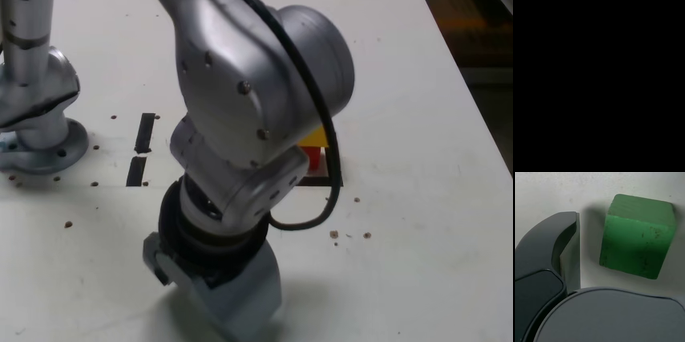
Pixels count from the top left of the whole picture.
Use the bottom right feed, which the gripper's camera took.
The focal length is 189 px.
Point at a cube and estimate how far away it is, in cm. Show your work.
Pixel: (638, 235)
Opposite edges: (604, 226), (670, 243)
Size in pixels = √((670 - 604)² + (243 - 226)²) = 68 px
True size ≈ 3.6 cm
Depth = focal length · true size / size in pixels = 189 · 3.6 / 68 = 10.0 cm
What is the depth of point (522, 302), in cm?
6.5
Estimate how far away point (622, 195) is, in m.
0.132
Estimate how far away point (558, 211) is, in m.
0.162
